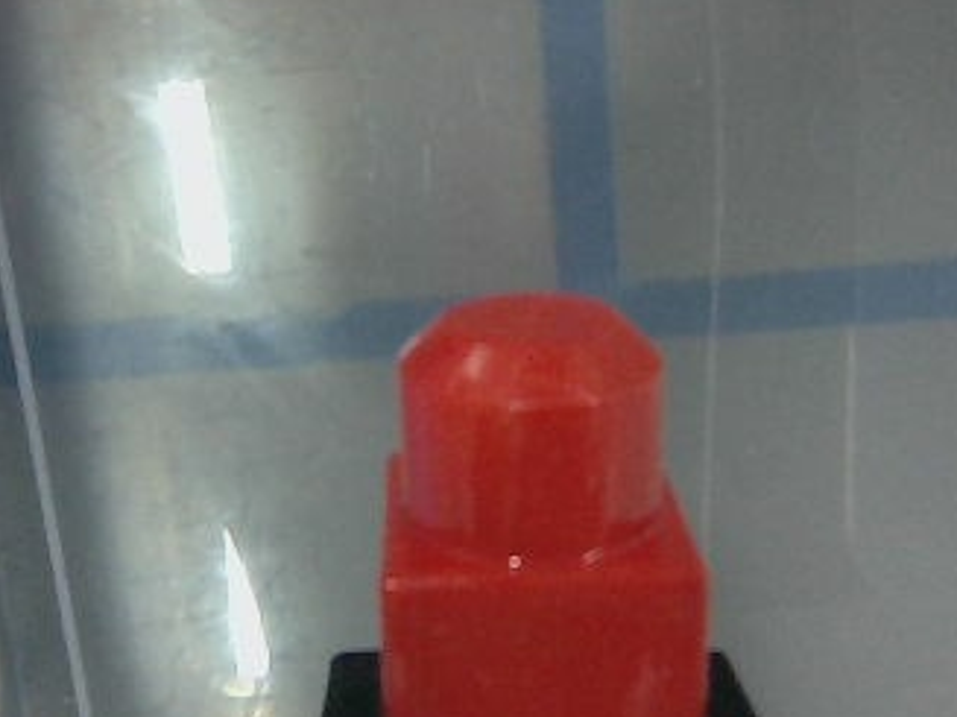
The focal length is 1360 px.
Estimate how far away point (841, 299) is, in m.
0.219
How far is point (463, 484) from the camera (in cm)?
13.6
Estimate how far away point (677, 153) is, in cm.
21.3
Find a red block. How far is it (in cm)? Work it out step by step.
Position in the image: (542, 566)
Opposite edges: (384, 616), (703, 616)
Size in the image = 703 - 384 = 319 px
Physical size ≈ 3.1 cm
Distance = focal length × physical size / size in the image = 1360 × 3.1 / 319 = 13.2 cm
